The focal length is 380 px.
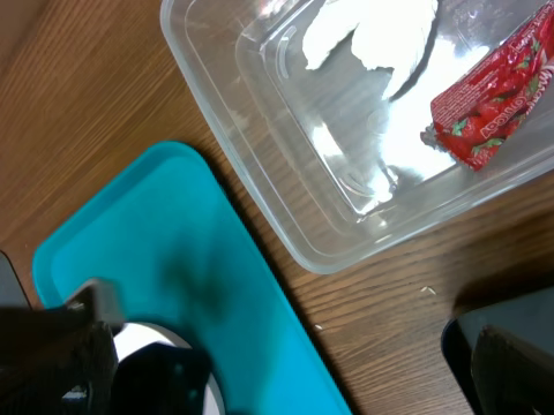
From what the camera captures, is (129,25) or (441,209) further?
(129,25)

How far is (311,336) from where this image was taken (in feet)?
1.08

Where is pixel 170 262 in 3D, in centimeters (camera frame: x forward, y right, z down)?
(38.4, -10.7, 5.6)

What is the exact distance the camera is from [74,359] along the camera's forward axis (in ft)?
0.26

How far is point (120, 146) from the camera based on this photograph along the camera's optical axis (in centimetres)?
38.9

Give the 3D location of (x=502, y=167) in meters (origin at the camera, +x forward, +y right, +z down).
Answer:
(0.243, 0.151, -0.027)

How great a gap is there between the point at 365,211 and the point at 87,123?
30.8cm

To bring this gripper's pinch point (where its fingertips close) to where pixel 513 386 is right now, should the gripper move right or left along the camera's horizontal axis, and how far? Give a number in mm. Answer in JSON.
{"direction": "right", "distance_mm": 46}

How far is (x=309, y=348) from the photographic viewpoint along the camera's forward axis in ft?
1.05

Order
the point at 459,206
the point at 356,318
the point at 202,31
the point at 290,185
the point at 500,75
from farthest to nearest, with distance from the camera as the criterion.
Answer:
the point at 356,318 → the point at 290,185 → the point at 202,31 → the point at 500,75 → the point at 459,206

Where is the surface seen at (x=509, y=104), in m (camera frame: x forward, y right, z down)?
(0.205, 0.131, -0.058)

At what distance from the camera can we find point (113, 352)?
0.317 feet

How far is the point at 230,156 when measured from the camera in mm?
215

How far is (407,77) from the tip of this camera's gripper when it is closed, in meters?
0.20

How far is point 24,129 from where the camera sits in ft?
1.48

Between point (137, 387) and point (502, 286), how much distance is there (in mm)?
254

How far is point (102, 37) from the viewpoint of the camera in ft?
1.23

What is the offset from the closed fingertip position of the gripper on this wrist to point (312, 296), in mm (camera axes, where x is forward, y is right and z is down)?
(228, 27, 43)

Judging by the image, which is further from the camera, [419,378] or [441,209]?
[419,378]

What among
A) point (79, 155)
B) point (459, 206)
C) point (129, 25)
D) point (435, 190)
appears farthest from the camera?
point (79, 155)

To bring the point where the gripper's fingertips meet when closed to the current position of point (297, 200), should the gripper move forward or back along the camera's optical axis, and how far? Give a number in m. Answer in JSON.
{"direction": "forward", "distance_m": 0.191}

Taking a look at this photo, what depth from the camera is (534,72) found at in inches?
7.90

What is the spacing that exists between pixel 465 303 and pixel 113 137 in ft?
1.18

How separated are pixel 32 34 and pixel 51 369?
468 millimetres

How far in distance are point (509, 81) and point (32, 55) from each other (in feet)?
1.54

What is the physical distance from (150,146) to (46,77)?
0.16 metres

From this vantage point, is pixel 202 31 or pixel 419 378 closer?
pixel 202 31
